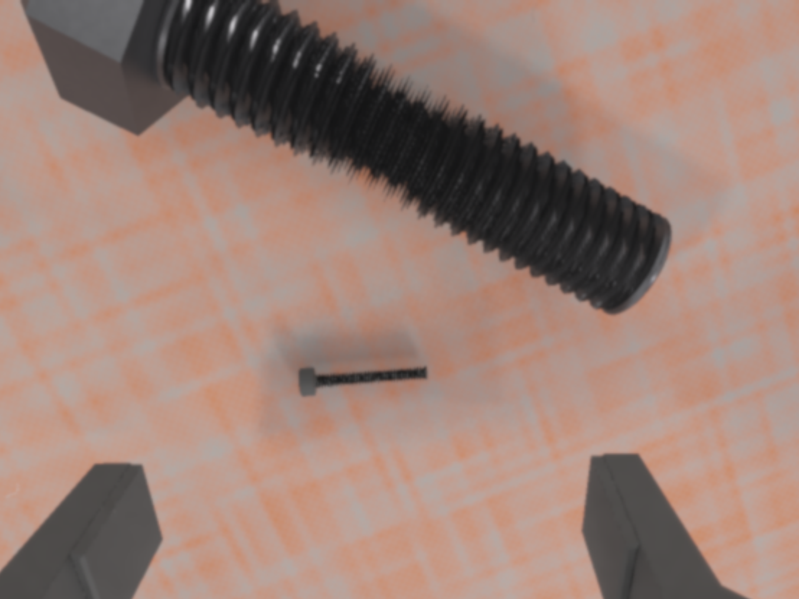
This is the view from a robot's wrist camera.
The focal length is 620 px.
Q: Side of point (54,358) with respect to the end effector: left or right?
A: Left.
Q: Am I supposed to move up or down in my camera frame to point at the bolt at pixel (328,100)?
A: Up.
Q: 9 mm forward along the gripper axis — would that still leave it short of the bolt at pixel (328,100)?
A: Yes.
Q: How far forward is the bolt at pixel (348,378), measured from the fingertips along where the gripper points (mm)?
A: 28 mm.
